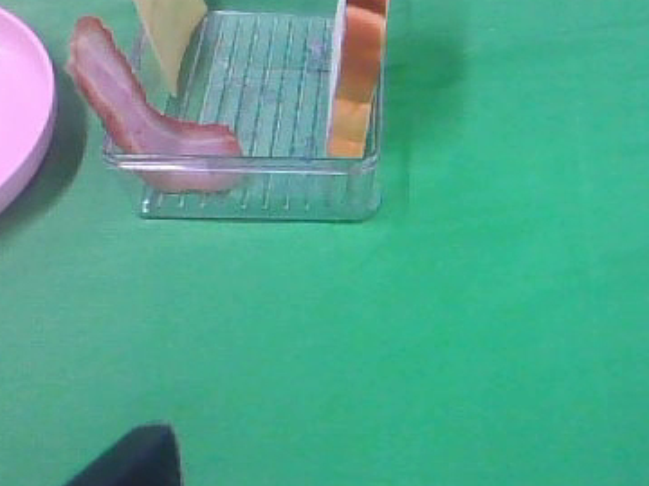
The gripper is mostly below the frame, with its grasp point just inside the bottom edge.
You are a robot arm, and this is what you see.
Sideways move to line up with the bacon strip near x=101, y=72, please.
Answer: It's 14.3 cm to the left.
Depth to the bacon strip near x=101, y=72, please.
Answer: The camera is 42.7 cm from the bacon strip near x=101, y=72.
